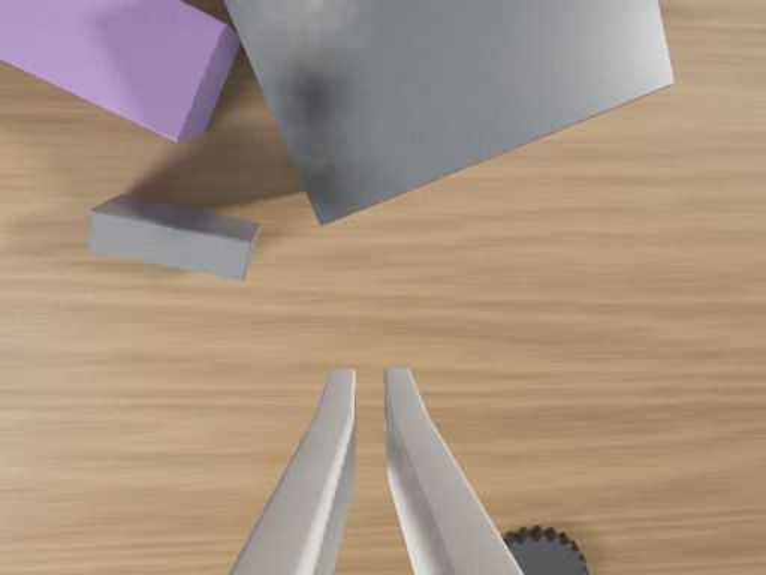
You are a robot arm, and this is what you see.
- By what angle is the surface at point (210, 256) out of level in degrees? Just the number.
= 0
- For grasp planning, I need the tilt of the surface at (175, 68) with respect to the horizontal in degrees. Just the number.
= 0
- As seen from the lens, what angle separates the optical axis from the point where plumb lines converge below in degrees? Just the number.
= 18
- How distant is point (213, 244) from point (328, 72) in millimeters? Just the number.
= 80
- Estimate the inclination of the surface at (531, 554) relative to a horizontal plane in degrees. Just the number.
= 0
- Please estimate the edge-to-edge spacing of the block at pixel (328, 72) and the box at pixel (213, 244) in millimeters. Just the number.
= 28
